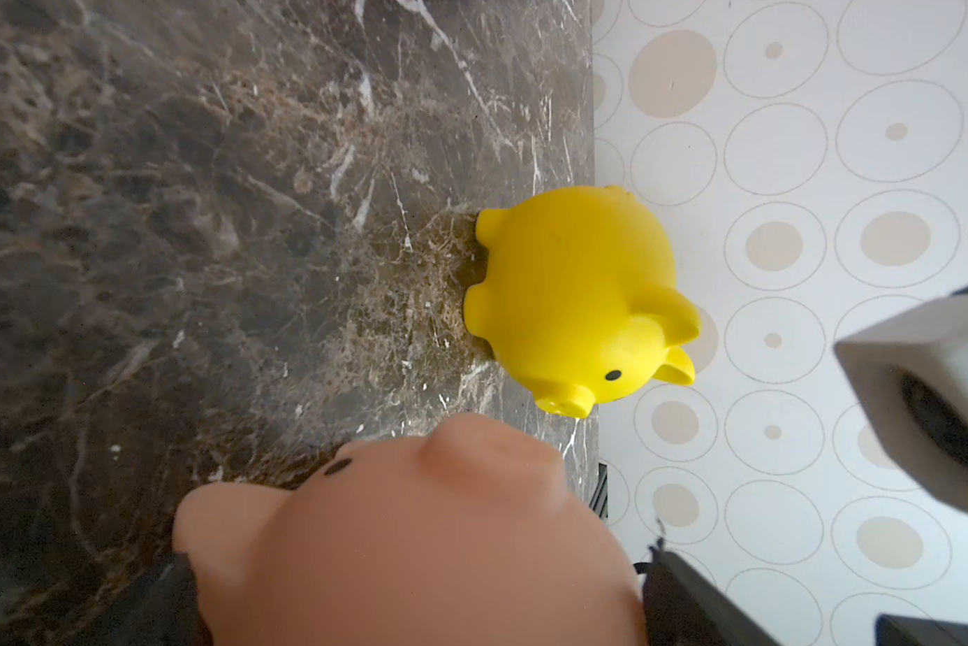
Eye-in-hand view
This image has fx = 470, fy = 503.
the yellow piggy bank ahead of fingertips along the gripper's axis: 5 inches
TCP lateral offset to the yellow piggy bank: 3 inches right
